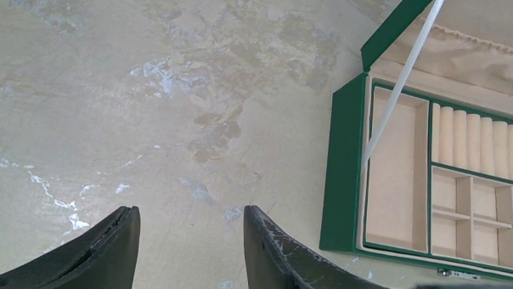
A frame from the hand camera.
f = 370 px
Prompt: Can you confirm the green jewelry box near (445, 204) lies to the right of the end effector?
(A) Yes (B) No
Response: (A) Yes

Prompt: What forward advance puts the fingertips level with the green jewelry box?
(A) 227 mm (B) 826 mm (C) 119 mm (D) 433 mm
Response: (C) 119 mm

